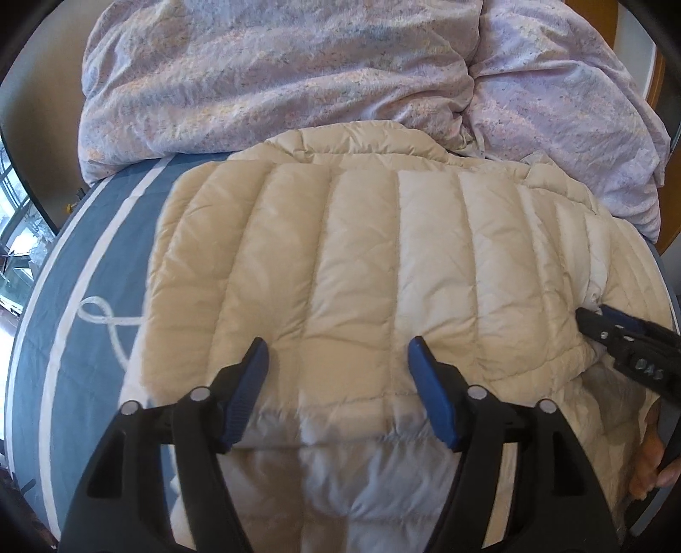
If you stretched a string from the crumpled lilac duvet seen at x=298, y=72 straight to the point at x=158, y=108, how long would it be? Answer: approximately 190 mm
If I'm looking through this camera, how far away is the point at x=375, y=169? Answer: approximately 198 mm
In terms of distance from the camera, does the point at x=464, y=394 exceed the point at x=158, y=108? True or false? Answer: false
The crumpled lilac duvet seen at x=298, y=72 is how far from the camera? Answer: approximately 226 mm
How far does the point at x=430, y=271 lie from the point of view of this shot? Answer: approximately 133 mm
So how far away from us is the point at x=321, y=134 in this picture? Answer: approximately 222 mm
